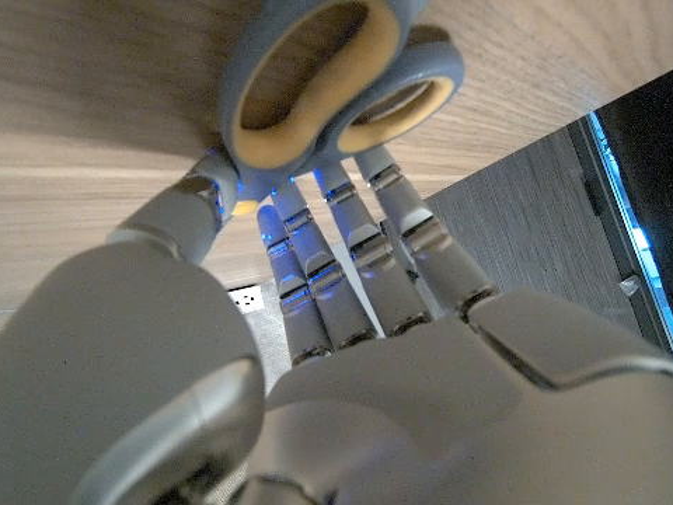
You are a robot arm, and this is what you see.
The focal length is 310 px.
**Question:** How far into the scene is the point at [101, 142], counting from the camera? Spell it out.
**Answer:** Eighty-four millimetres

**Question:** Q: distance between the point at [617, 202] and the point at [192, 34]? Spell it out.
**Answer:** One thousand four hundred thirty-three millimetres

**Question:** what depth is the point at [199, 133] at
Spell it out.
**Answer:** Ninety-five millimetres

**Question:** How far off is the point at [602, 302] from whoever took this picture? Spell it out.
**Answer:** One thousand two hundred twenty-nine millimetres

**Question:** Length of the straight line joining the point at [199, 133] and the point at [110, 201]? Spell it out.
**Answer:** Forty-eight millimetres

